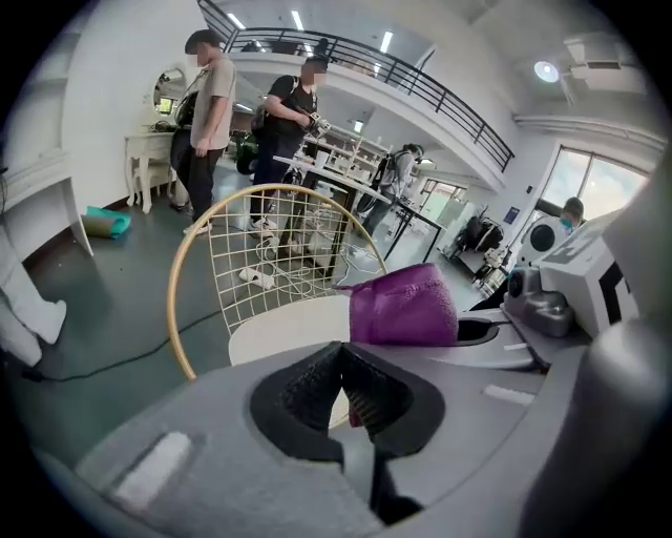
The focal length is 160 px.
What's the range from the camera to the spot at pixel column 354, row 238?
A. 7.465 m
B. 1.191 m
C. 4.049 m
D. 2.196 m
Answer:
D
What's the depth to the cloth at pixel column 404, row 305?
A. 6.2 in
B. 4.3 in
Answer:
B
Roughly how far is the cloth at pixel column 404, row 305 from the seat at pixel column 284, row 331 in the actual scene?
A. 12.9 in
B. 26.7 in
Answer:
A
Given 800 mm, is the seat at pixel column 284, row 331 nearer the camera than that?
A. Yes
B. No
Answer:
A
